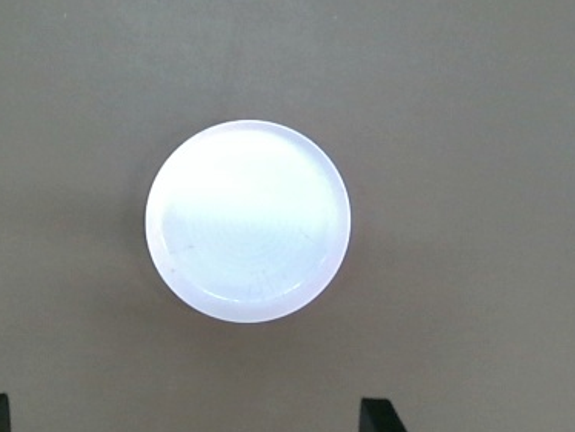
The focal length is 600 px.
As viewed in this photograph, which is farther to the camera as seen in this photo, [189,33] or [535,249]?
[535,249]

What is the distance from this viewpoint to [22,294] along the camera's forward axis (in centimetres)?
54.1

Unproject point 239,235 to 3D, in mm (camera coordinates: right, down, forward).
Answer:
(-46, 18, 550)

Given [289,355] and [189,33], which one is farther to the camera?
[289,355]

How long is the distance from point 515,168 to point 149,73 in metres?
0.35

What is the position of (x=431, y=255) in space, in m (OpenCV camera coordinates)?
(0.134, 0.037, 0.580)

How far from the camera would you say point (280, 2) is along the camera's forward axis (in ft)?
1.73

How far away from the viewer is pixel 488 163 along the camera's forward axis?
0.57 meters

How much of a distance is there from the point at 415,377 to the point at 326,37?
335mm

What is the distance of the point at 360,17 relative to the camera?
0.54 metres

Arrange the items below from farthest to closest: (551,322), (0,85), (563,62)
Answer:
(551,322), (563,62), (0,85)

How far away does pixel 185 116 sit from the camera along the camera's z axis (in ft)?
1.75

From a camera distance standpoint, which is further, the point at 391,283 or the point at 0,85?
the point at 391,283

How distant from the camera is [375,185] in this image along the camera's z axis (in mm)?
563

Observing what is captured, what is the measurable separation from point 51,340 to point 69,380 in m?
0.04

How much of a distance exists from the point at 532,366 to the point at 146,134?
435mm

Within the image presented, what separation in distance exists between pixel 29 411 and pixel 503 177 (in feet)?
1.65

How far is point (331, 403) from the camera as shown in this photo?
23.29 inches

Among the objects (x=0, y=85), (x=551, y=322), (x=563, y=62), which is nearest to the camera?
(x=0, y=85)

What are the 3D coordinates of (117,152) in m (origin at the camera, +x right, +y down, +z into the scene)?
(-0.156, -0.058, 0.531)

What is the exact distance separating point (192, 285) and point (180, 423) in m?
0.14

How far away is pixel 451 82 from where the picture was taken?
556mm

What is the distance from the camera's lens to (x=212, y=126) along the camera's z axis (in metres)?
0.52
